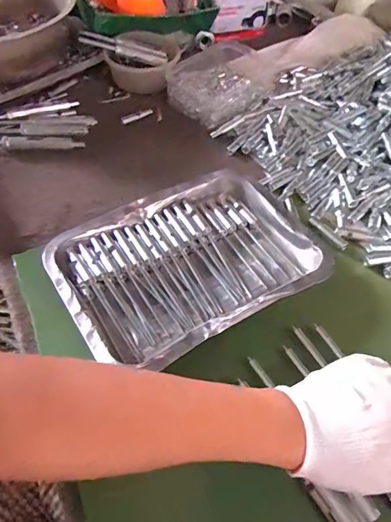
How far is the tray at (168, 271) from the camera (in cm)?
42.2
